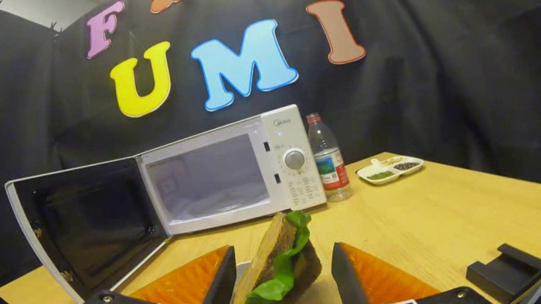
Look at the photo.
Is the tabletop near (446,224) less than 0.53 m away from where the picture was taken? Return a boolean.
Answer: true
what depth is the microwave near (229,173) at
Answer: Its depth is about 0.564 m.
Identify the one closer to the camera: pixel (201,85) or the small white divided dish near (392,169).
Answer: The closer one is the small white divided dish near (392,169).
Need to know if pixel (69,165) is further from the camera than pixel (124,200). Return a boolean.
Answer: true
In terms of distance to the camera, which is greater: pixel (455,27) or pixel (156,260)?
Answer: My answer is pixel (455,27).
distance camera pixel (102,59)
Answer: 0.909 m.
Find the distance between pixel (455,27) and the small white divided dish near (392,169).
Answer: They're about 0.633 m apart.
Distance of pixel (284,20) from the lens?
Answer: Roughly 0.807 m from the viewpoint.
